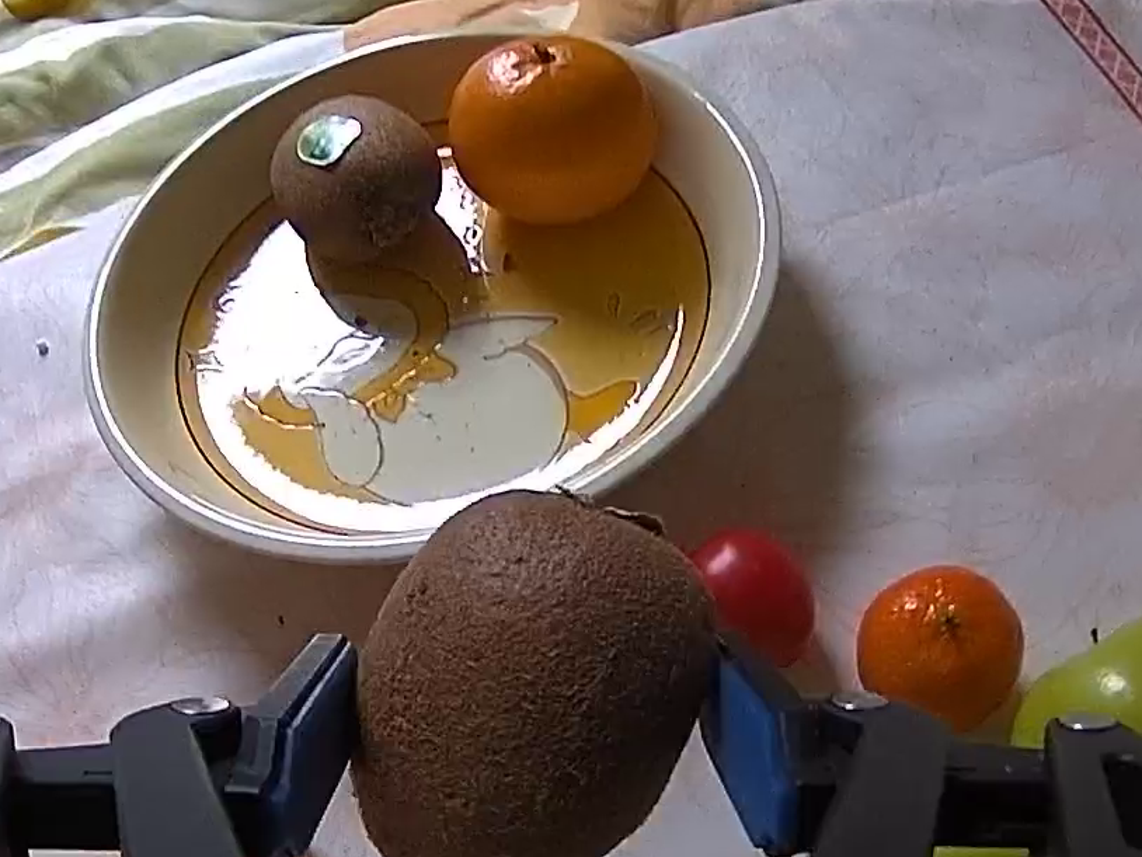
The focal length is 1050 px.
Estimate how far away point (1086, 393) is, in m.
0.26
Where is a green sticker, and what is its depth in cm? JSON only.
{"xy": [321, 143], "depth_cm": 30.1}
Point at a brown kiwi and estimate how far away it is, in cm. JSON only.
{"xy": [532, 675], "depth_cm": 11.8}
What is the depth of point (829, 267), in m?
0.30
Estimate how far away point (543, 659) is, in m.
0.12
